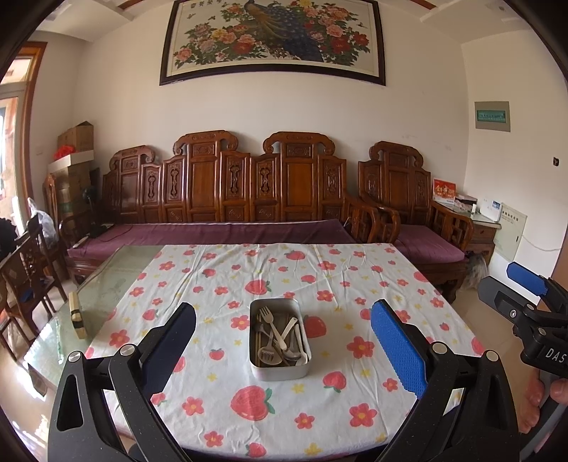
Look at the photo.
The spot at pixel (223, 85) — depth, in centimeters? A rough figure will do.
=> About 128cm.
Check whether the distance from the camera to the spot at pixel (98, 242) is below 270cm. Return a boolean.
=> True
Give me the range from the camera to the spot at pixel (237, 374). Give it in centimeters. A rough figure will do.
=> Close to 39cm.
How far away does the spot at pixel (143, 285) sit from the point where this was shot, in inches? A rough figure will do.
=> Estimated at 25in.
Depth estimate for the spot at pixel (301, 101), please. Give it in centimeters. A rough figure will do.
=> The depth is 136cm.
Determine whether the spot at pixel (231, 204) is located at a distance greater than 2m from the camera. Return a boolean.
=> False
